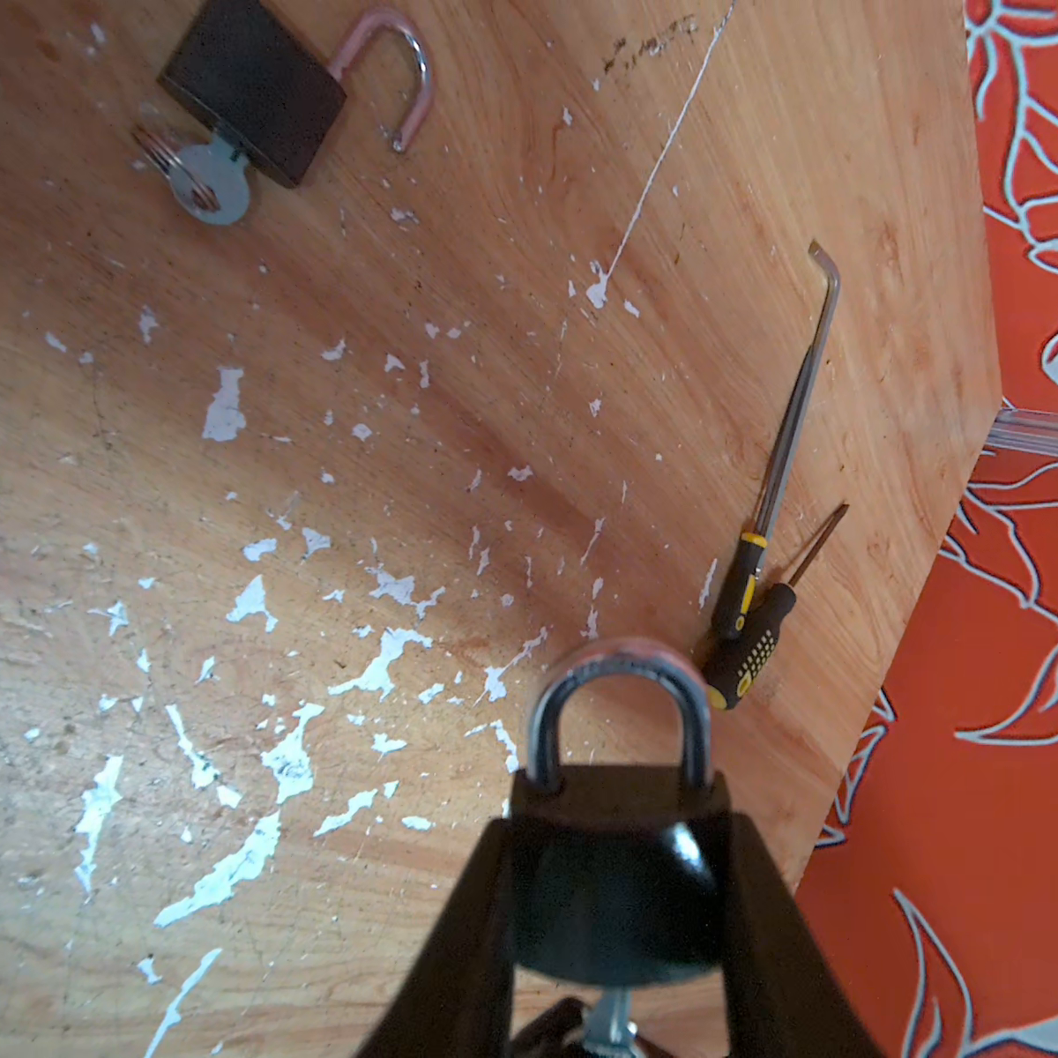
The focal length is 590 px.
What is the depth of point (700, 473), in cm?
32.1
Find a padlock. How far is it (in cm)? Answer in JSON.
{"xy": [242, 75], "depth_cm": 14.2}
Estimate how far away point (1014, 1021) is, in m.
0.519
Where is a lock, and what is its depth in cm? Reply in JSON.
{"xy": [619, 831], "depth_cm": 8.2}
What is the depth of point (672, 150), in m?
0.255
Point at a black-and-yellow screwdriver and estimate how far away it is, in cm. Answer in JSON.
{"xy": [736, 663], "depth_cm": 34.9}
